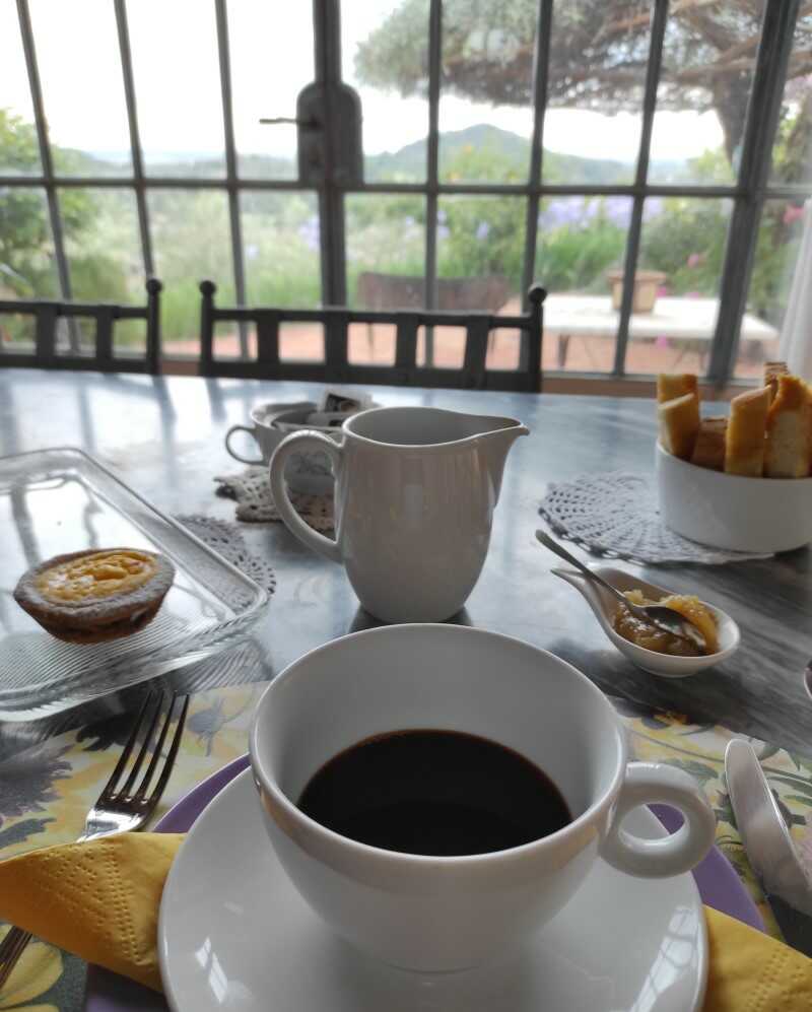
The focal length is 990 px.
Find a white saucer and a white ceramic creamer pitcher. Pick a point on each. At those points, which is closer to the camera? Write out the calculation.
White saucer: pixel (321, 972), depth ~ 27.4 cm
White ceramic creamer pitcher: pixel (408, 504), depth ~ 42.9 cm
Compare the depths: 27.4 < 42.9
Closer: white saucer
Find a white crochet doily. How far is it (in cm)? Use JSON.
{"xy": [623, 521], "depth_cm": 56.6}
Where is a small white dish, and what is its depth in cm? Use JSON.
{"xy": [651, 593], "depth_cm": 46.8}
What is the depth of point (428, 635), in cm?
32.4
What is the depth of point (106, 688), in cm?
39.5
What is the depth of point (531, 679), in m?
0.316
